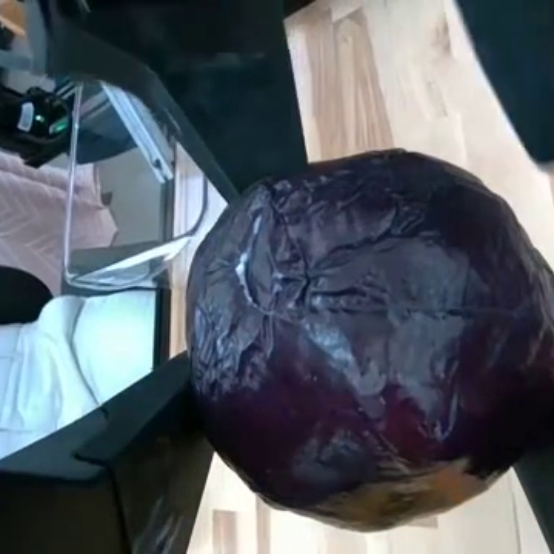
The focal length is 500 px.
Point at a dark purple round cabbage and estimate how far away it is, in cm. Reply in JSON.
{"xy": [380, 316], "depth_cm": 6.4}
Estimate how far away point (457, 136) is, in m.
0.32
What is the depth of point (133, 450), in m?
0.07
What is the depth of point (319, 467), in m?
0.07
